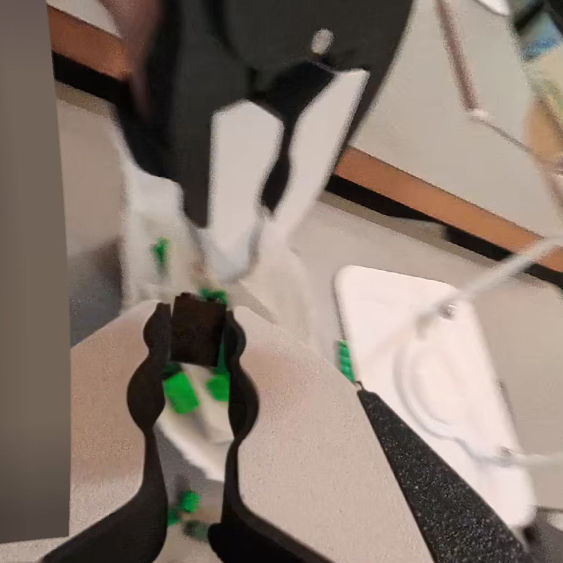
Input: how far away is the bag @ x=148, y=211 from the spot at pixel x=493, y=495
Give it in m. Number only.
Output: 0.364
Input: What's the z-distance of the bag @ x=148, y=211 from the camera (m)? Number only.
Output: 0.219
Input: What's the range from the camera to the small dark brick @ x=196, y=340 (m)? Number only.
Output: 0.130
